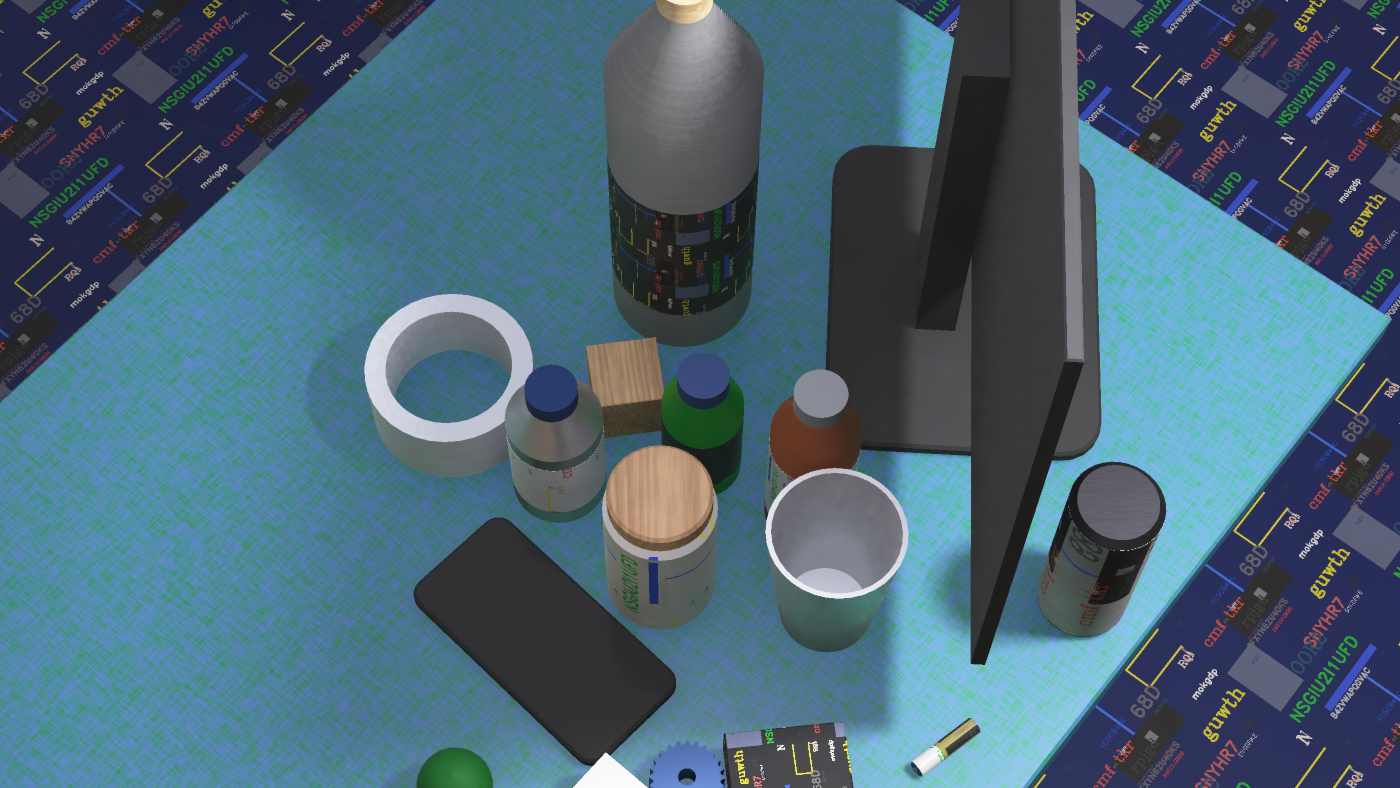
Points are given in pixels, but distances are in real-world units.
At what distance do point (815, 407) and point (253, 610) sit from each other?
14.28 inches

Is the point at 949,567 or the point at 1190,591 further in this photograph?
the point at 1190,591

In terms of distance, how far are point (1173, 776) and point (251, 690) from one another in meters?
1.11

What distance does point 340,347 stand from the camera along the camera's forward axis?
4.770ft

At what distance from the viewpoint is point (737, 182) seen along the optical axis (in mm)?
1312

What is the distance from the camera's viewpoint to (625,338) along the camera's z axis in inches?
57.44

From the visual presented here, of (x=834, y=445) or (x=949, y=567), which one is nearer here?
(x=834, y=445)

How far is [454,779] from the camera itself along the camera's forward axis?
128.0 centimetres

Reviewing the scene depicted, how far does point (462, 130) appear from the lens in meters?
1.53

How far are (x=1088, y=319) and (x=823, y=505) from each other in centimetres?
24.5

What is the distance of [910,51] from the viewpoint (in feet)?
5.13

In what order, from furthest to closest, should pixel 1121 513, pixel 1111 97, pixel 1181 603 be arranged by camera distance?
pixel 1111 97 → pixel 1181 603 → pixel 1121 513

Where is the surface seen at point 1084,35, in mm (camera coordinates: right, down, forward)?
(428, -399, 2585)

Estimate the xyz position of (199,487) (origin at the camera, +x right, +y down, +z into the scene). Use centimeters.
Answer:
(-30.3, 5.7, 140.8)

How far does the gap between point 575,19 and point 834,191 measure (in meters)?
0.22

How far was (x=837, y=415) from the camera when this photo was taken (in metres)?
1.27

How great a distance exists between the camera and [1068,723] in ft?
4.41

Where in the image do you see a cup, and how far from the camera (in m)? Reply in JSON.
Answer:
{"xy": [833, 554], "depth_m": 1.369}
